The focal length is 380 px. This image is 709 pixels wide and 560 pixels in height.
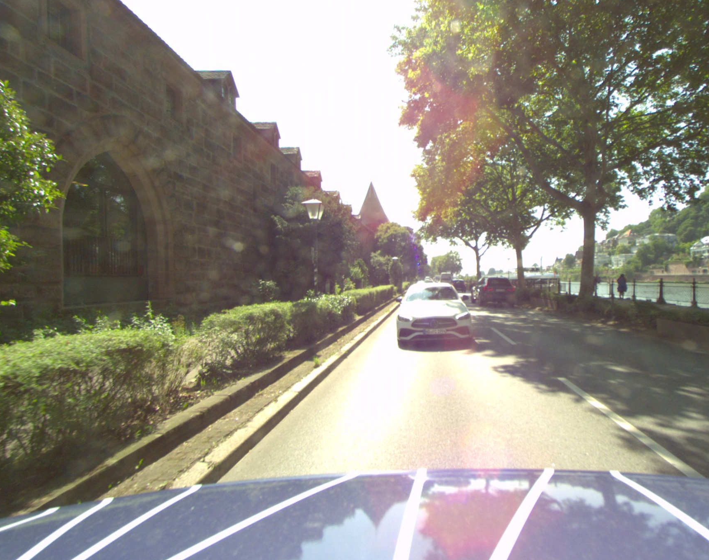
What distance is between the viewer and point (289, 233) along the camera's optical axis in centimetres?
1927

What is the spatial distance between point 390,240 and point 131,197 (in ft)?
164

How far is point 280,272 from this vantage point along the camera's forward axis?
1986 centimetres

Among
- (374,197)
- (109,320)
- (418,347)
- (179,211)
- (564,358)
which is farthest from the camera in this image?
(374,197)

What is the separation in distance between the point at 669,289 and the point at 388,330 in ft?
47.6

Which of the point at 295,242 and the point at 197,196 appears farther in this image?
the point at 295,242

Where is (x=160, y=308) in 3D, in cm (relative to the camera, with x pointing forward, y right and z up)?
(1294, -580, -87)

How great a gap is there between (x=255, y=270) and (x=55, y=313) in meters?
9.94

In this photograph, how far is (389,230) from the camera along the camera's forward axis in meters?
63.0

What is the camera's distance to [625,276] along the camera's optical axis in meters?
20.7

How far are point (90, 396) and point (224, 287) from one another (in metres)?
13.9

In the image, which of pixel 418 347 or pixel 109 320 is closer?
pixel 418 347

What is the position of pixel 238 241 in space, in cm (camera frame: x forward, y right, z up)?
(1791, -491, 171)

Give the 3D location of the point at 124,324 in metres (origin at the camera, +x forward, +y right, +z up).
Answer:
(9.64, -5.05, -1.02)

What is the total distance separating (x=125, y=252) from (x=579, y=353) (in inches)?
501

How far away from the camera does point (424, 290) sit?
1043cm

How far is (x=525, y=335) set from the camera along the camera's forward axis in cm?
995

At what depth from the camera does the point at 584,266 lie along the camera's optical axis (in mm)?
17598

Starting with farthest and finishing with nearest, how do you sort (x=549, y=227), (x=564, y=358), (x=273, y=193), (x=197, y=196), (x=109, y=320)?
(x=549, y=227)
(x=273, y=193)
(x=197, y=196)
(x=109, y=320)
(x=564, y=358)

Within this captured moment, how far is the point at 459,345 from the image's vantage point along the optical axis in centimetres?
895

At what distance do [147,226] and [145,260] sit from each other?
3.45 ft

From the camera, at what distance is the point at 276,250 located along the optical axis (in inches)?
812

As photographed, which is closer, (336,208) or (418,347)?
(418,347)
